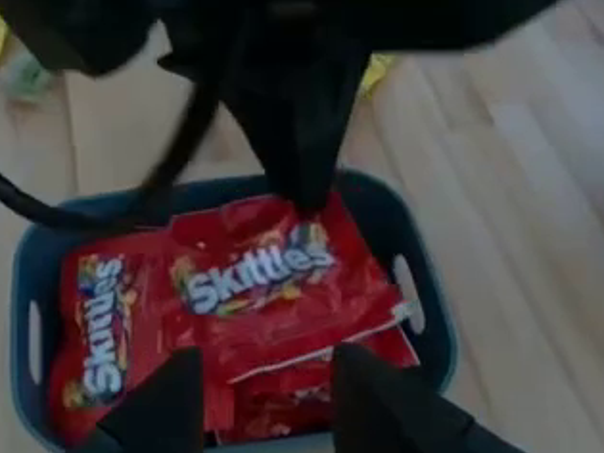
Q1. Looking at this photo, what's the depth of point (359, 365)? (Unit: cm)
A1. 9.5

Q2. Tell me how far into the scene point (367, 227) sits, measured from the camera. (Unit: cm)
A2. 27.1

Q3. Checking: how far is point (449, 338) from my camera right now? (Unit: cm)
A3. 23.0

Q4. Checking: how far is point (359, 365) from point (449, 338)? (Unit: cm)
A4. 14.3

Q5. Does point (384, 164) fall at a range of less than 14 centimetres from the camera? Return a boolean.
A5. false

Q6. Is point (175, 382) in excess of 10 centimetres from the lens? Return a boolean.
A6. false

